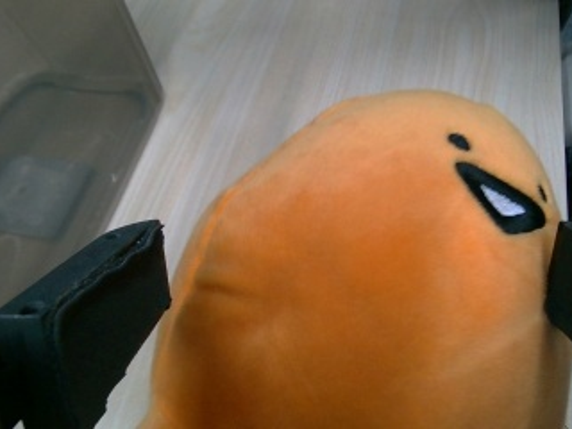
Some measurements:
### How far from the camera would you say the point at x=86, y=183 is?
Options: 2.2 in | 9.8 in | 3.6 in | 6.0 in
9.8 in

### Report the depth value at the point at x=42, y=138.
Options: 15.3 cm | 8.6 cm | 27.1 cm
27.1 cm

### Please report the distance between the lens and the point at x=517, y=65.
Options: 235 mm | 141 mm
235 mm

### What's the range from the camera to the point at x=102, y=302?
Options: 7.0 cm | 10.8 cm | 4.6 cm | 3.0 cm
7.0 cm

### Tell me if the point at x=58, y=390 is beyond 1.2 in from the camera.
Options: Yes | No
Yes

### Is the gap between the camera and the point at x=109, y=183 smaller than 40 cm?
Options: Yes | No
Yes

